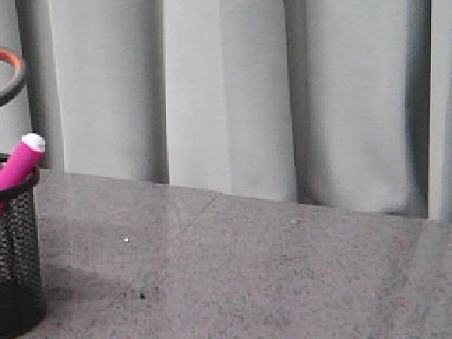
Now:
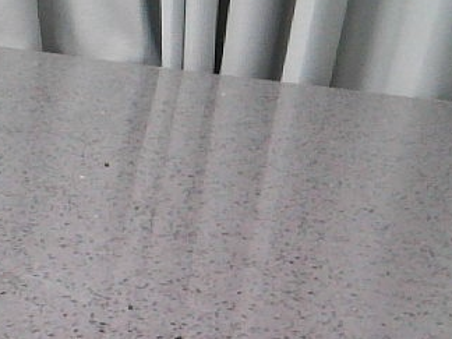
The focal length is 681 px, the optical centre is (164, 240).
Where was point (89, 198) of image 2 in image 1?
out of view
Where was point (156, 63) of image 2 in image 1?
[422, 212]
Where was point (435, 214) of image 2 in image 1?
out of view
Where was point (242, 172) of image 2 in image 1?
out of view
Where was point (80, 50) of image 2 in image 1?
[337, 198]
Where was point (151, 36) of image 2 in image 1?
[415, 183]
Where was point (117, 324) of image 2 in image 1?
out of view
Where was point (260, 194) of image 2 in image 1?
out of view
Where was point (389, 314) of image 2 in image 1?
out of view
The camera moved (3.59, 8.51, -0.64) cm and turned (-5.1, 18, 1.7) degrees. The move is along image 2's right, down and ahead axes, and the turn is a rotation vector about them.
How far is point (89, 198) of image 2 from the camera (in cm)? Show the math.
Match in image 1: out of view, so can't triangulate
Depth ≈ 36.7 cm
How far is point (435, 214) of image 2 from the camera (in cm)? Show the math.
Match in image 1: out of view, so can't triangulate
Depth ≈ 39.4 cm
